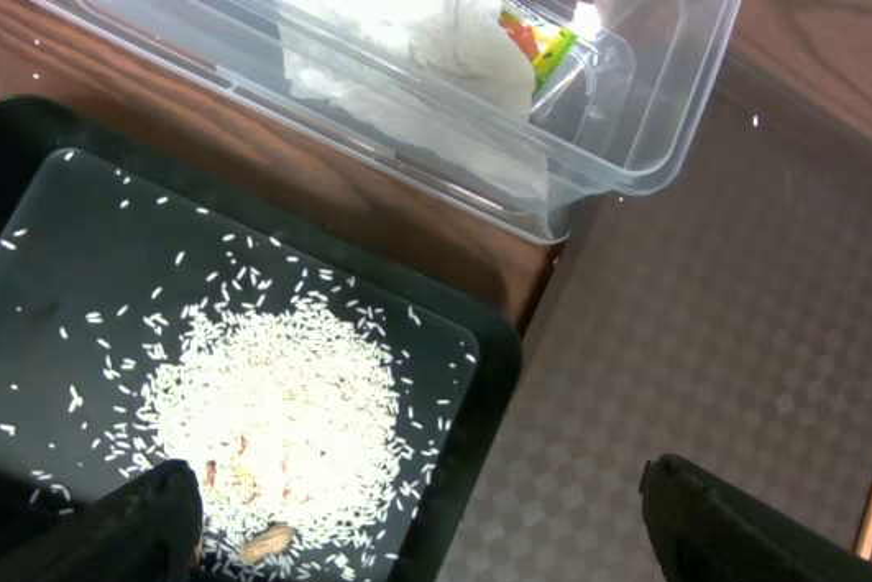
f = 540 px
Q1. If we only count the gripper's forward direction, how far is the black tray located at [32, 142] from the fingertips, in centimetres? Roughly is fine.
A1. 19

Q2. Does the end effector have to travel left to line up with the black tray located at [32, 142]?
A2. yes

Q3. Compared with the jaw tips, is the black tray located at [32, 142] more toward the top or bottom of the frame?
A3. top

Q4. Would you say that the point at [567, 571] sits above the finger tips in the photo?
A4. no

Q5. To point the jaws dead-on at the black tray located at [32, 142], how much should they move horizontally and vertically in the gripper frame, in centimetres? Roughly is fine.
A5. 19 left; 3 up

